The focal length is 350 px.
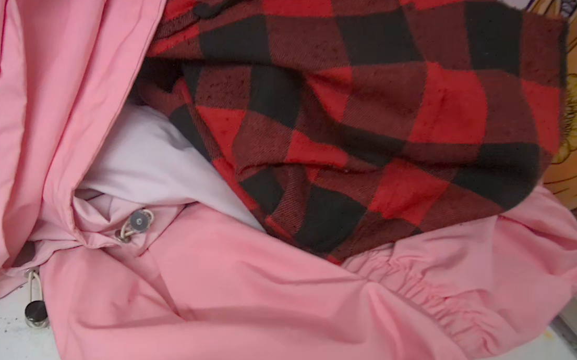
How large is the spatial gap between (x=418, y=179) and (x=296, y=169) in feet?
0.258

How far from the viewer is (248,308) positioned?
0.189 metres

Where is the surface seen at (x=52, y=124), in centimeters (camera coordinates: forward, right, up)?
(20.2, -14.8, 3.4)

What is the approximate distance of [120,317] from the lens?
0.172m

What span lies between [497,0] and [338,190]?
5.02 inches

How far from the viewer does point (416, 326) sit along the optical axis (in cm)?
13.5

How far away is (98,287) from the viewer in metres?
0.189

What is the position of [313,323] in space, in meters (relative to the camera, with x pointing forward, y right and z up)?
(0.153, 0.010, -0.059)

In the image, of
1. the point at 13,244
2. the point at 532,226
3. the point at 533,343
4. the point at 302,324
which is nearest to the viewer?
the point at 302,324

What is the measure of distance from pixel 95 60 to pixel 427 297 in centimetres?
23.8

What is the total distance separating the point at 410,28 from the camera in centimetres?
22.8

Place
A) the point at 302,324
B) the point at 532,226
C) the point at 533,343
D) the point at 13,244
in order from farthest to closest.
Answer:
the point at 532,226, the point at 533,343, the point at 13,244, the point at 302,324

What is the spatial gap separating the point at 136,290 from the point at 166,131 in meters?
0.103

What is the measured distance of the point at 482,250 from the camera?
0.228m

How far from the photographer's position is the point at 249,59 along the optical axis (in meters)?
0.212

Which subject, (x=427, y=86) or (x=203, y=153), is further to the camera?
(x=203, y=153)

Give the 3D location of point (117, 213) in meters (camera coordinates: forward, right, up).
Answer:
(0.206, -0.109, -0.019)

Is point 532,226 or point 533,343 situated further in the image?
point 532,226

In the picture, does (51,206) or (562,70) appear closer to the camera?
(51,206)

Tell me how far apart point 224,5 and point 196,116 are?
61 millimetres

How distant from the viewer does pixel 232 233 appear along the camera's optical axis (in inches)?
8.50

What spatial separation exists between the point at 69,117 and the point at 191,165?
0.084 meters

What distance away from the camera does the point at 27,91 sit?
19.4 cm
